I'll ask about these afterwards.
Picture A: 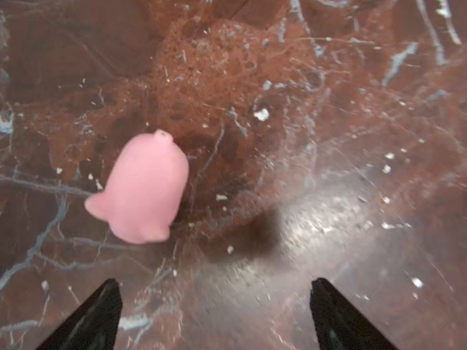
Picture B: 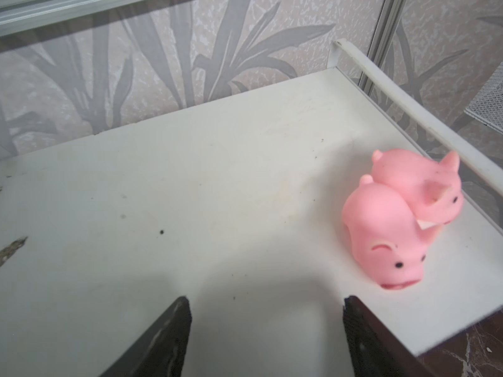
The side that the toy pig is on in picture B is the right.
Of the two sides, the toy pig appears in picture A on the left.
